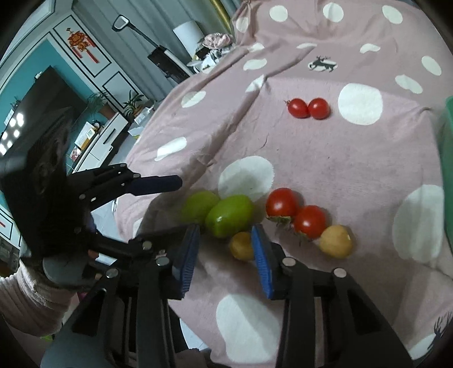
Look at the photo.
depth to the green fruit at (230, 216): 15 cm
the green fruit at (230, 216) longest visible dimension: 5 cm
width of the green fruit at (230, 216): 3 cm
